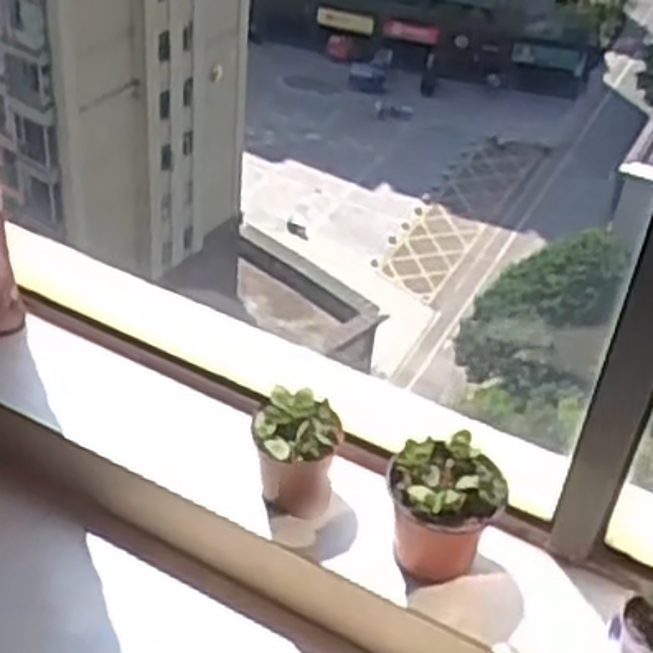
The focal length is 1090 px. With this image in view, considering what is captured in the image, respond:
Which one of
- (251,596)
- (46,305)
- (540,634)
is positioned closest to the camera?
(540,634)

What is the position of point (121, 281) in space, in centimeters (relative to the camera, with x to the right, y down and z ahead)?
(-33.4, -7.4, 175.7)

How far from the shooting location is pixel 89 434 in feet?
4.913

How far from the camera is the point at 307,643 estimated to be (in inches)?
55.67

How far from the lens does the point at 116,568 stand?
58.46 inches

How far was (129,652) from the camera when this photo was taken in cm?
139.6

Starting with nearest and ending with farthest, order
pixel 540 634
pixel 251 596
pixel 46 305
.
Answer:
pixel 540 634
pixel 251 596
pixel 46 305

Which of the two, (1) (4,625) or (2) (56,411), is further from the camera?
(2) (56,411)

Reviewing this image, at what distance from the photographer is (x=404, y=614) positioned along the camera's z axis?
4.456 feet

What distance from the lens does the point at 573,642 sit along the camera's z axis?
4.319 ft

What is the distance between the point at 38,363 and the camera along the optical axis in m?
1.574

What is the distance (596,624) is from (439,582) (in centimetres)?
18.9

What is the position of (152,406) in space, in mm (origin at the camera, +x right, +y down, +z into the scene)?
(-249, 115, 1554)

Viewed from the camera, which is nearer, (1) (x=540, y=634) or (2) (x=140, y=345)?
(1) (x=540, y=634)

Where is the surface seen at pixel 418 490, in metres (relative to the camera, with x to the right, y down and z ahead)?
(0.108, 0.195, 1.312)

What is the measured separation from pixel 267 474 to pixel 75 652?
1.084 ft

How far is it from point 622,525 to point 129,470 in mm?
672

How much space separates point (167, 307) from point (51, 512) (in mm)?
387

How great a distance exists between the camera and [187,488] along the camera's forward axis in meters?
1.469

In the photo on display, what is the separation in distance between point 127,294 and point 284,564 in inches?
22.46

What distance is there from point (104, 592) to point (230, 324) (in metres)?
0.471

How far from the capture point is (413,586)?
4.445 ft

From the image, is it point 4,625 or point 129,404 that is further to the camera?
point 129,404
